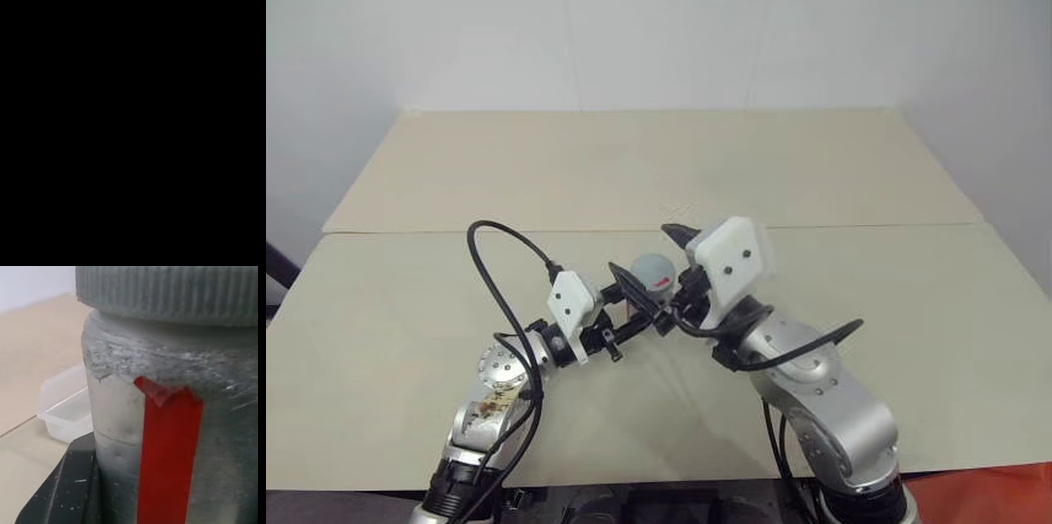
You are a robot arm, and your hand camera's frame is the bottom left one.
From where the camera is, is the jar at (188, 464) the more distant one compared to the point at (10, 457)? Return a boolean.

false

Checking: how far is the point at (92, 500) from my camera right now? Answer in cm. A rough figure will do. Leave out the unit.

7

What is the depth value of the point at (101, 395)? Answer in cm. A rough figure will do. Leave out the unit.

7

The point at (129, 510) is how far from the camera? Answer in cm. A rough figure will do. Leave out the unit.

7

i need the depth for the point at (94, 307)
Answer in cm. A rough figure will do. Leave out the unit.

6

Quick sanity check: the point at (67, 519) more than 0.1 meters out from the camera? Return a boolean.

false

